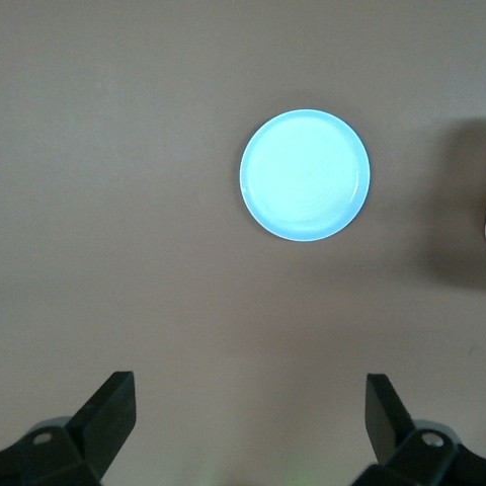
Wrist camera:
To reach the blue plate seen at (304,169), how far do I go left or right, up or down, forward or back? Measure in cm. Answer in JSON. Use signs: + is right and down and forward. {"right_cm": 5.3, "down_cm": -13.9, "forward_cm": 42.5}
